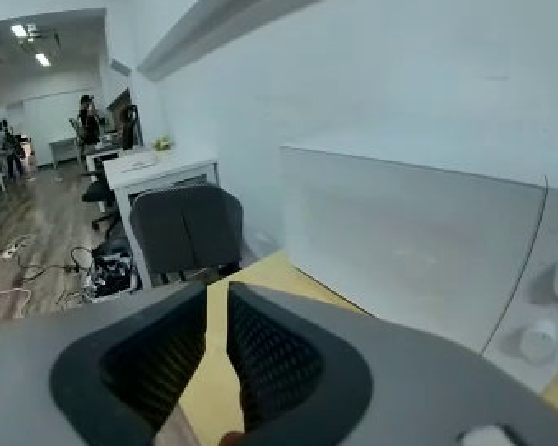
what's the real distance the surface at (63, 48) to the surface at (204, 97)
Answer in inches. roughly 186.1 inches
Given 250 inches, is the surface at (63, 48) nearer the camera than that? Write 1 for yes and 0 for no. 1
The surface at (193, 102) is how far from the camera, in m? Close to 1.320 meters.
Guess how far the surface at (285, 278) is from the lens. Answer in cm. The surface at (285, 278) sits about 50.6 centimeters away.
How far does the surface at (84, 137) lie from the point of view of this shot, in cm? Somewhere near 319.2 centimeters.
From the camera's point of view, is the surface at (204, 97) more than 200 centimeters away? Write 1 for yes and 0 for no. 0
